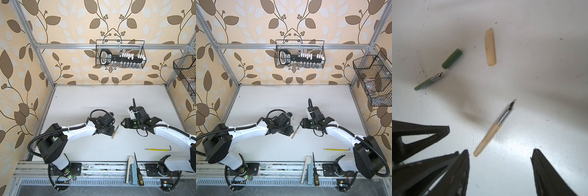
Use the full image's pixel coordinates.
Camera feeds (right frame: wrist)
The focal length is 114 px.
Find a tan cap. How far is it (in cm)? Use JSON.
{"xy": [490, 47], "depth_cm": 19.7}
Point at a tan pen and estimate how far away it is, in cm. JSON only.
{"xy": [493, 131], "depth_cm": 20.2}
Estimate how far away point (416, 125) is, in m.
0.154
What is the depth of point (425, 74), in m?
0.304
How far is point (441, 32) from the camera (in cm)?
27.5
